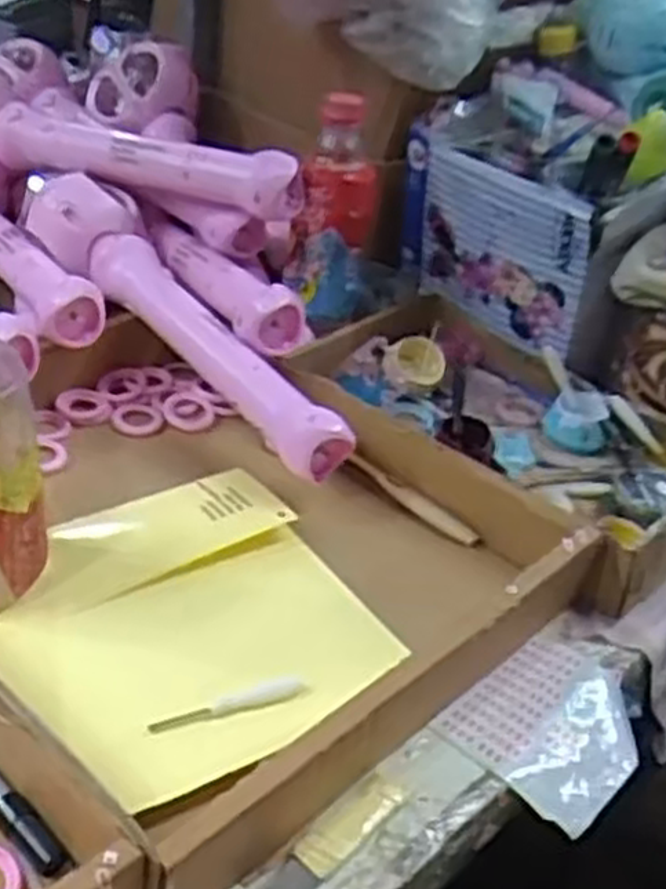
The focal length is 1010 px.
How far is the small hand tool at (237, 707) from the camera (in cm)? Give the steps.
Opposite edges: (148, 725), (306, 686)
True size parallel to the image plane ≈ 8.4 cm
Size in the image = √((306 - 148)² + (725 - 686)²) = 163 px
Distance = focal length × true size / size in the image = 1010 × 8.4 / 163 = 52.0 cm
